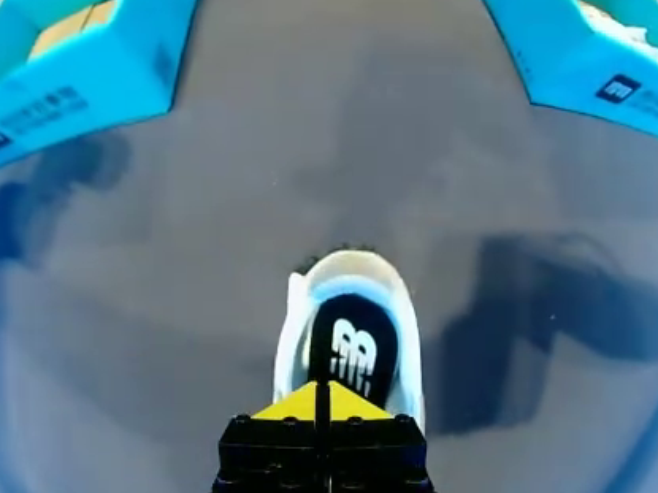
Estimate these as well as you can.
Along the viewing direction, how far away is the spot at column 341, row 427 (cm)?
7.8 centimeters

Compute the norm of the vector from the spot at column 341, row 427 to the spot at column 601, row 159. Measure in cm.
44.3 centimeters

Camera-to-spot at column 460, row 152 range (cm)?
30.4 centimeters

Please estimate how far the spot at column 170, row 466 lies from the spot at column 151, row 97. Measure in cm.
37.0 centimeters

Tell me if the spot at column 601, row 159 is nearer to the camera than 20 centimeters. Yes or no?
No

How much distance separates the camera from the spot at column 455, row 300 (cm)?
27.8 centimeters

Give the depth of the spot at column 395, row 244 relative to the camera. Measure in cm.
28.7 centimeters

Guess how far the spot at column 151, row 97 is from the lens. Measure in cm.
28.1 centimeters

